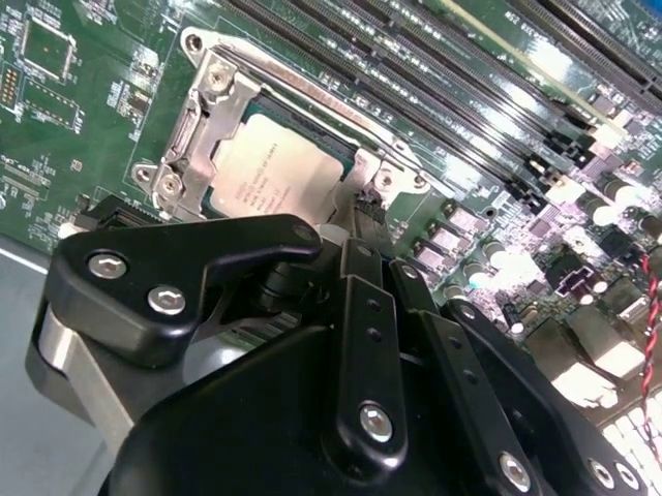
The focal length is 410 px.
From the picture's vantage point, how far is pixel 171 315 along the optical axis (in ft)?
0.228

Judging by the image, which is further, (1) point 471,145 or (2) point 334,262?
(1) point 471,145

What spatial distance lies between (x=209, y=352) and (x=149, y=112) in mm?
113

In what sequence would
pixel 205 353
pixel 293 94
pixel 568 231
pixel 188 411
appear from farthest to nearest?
pixel 205 353, pixel 568 231, pixel 293 94, pixel 188 411

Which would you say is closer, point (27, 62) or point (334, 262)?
point (334, 262)

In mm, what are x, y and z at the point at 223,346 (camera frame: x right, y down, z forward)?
(-53, 51, 203)

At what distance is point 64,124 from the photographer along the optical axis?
156 mm

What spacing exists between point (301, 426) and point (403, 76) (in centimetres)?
11.7

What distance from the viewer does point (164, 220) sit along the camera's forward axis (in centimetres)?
17.2

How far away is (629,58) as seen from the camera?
0.430 ft

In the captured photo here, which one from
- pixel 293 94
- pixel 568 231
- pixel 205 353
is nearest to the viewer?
pixel 293 94

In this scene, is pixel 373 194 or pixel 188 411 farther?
pixel 373 194

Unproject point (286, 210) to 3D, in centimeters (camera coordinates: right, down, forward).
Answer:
(-1.7, -1.3, 15.9)

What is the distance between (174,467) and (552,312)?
180mm

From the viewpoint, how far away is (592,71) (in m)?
0.135

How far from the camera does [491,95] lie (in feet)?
0.458

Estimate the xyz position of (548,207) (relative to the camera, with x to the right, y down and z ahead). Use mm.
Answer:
(75, -13, 140)

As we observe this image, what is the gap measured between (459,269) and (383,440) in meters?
0.126

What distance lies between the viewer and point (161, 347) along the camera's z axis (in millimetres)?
68

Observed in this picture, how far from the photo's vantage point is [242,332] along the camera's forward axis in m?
0.199

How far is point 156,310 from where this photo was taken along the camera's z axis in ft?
0.226

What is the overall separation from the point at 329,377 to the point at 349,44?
0.108 m

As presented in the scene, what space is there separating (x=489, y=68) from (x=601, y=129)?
0.040 m
